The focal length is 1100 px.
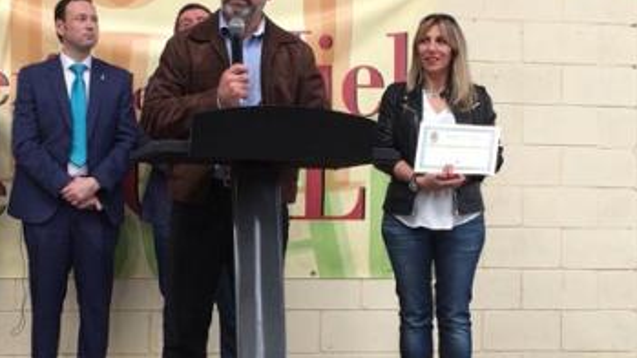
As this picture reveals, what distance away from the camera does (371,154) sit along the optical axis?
8.79ft

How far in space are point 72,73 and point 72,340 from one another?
49.7 inches

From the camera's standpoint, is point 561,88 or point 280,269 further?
point 561,88

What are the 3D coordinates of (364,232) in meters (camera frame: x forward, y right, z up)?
(5.43, 0.22, -0.27)

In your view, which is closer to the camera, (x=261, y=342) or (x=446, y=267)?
(x=261, y=342)

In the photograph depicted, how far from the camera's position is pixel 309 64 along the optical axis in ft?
11.4

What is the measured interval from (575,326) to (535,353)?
0.25 metres

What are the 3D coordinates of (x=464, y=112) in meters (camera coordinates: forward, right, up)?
(4.29, 0.56, 0.26)

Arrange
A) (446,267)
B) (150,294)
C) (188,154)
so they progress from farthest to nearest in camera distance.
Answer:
(150,294) > (446,267) > (188,154)

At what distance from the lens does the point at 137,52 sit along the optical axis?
5.24 m

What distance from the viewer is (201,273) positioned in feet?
11.4

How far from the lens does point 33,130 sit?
4.73 m

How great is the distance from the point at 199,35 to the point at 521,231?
8.90 ft

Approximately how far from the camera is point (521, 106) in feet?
18.5

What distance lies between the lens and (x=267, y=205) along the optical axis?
269 centimetres

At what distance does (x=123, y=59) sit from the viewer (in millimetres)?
5219

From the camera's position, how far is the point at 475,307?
18.3ft

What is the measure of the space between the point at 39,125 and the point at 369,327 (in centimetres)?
190

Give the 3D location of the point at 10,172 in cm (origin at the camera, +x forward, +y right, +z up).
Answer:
(508, -145, 3)

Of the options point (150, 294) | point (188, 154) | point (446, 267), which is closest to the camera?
point (188, 154)

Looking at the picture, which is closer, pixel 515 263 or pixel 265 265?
pixel 265 265

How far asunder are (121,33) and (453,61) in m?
1.75

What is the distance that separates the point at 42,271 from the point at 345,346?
1571 mm
